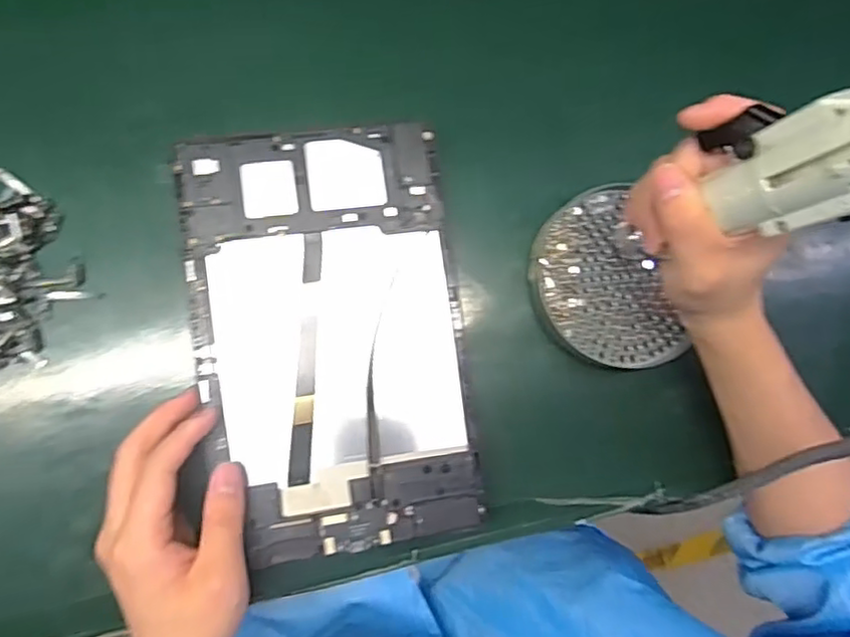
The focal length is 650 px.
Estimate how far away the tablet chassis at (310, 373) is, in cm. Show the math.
Endpoints: (329, 130), (329, 555)
Actual size ≈ 24.4 cm
Size in pixels = 555 - 130 = 425 px
Depth = focal length · actual size / size in pixels = 650 · 24.4 / 425 = 37.3 cm
